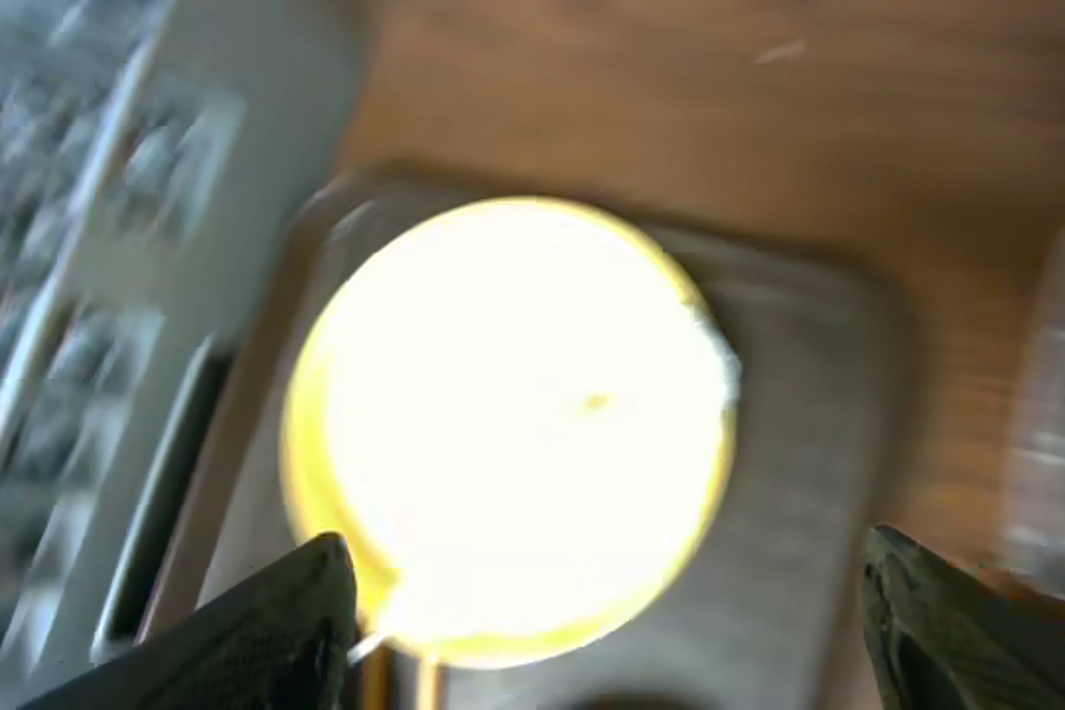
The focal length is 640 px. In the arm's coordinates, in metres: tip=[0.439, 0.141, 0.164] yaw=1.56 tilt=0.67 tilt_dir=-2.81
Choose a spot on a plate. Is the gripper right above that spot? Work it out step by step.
Plate: pixel (511, 417)
Where the gripper would land: (697, 524)
Error right in the picture ≈ -0.080 m
Error up in the picture ≈ 0.042 m
Picture right, in the arm's axes = (cos(yaw), sin(yaw)) = (cos(1.56), sin(1.56)) = (0.011, 1.000)
Picture up, in the arm's axes = (-sin(yaw), cos(yaw)) = (-1.000, 0.011)
Move = error right × picture right + error up × picture up = -0.080 × (0.011, 1.000) + 0.042 × (-1.000, 0.011) = (-0.043, -0.080) m
New position = tip + move = (0.439, 0.141) + (-0.043, -0.080) = (0.396, 0.061) m
Distance to move = √((-0.043)² + (-0.080)²) = 0.091 m
Lined up (within 0.02 m)? 0.091 ≥ 0.02, so no
